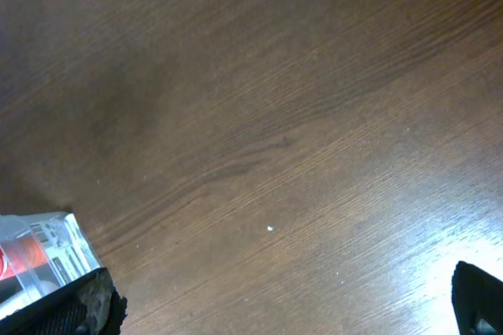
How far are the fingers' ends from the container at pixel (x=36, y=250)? About 9.4in.
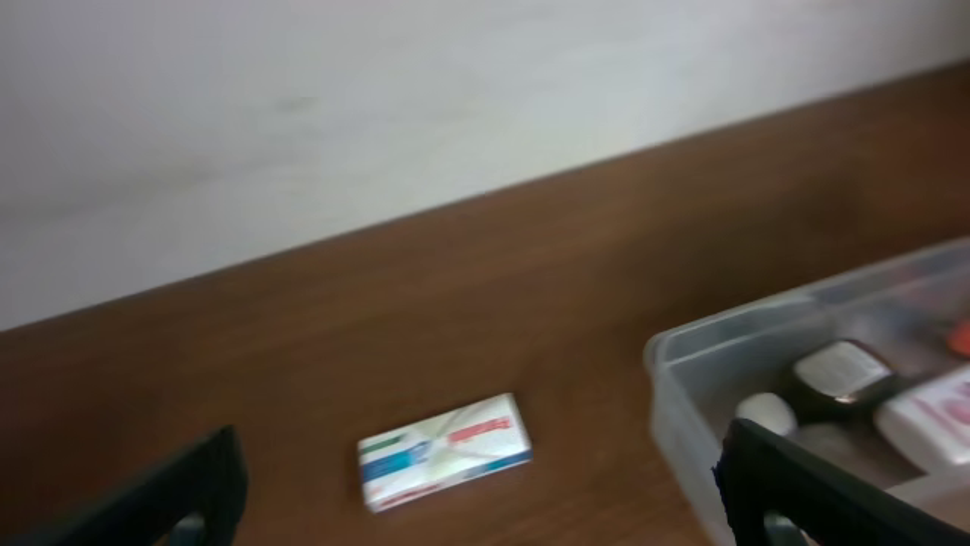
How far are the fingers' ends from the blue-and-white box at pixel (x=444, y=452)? About 11.5in.
